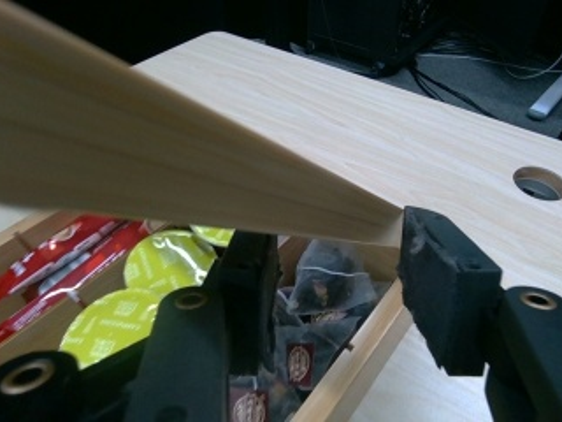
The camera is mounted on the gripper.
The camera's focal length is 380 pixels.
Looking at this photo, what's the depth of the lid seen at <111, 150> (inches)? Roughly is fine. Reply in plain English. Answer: The lid seen at <111, 150> has a depth from the camera of 2 inches.
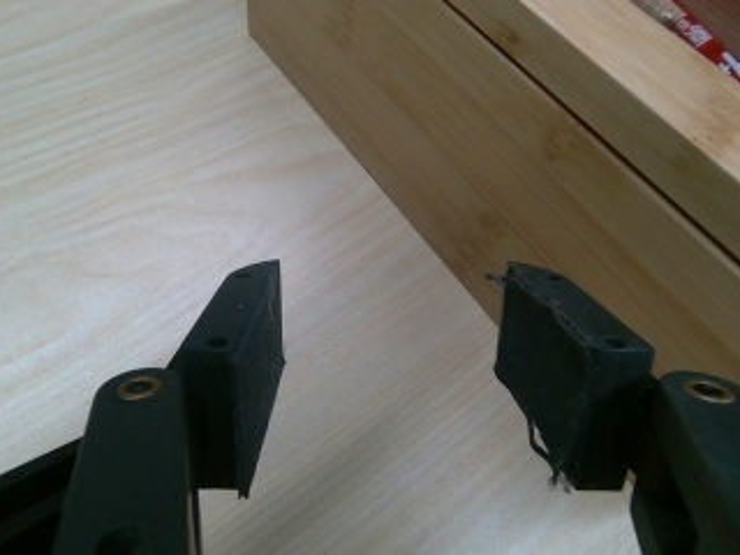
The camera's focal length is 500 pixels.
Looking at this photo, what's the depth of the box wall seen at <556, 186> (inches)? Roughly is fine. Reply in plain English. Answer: The box wall seen at <556, 186> has a depth from the camera of 5 inches.
